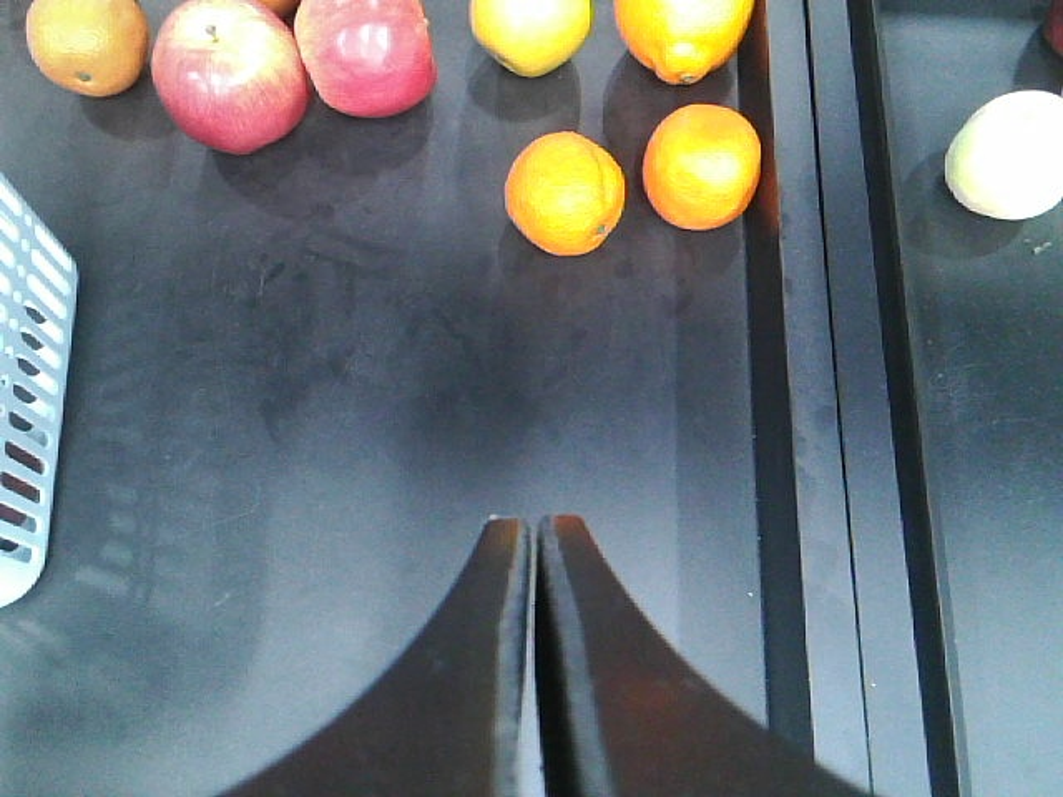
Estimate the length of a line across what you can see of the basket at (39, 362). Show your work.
Actual size: about 20.1 cm
Opposite edges: (39, 220), (39, 576)
Apparent size = 576 - 220 = 356 px
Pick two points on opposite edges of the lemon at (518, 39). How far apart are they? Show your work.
Actual size: about 7.4 cm
Opposite edges: (475, 39), (585, 39)
Apparent size = 585 - 475 = 110 px
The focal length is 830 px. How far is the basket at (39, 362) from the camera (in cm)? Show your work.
Distance from the camera = focal length * actual size / apparent size = 830 * 20.1 / 356 = 46.9 cm
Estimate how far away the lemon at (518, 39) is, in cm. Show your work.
Distance from the camera = focal length * actual size / apparent size = 830 * 7.4 / 110 = 55.8 cm
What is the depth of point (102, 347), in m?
0.522
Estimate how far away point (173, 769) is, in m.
0.431
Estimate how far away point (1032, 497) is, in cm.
48.5
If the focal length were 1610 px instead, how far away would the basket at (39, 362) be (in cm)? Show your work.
Distance from the camera = focal length * actual size / apparent size = 1610 * 20.1 / 356 = 90.9 cm
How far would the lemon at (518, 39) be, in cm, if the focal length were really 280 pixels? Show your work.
Distance from the camera = focal length * actual size / apparent size = 280 * 7.4 / 110 = 18.8 cm
